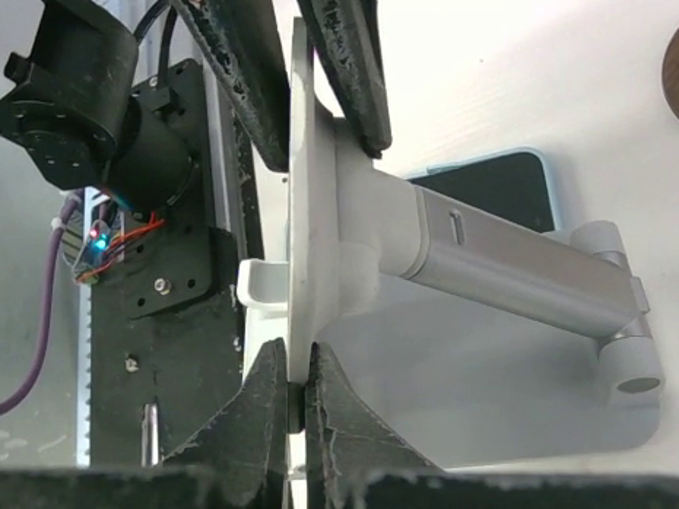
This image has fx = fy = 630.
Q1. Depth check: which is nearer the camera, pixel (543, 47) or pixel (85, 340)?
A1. pixel (543, 47)

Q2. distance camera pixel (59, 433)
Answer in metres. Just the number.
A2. 0.398

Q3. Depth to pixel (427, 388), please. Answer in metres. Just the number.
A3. 0.306

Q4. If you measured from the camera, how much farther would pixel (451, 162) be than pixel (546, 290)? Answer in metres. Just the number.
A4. 0.203

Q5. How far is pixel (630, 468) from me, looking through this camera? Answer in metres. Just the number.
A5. 0.265

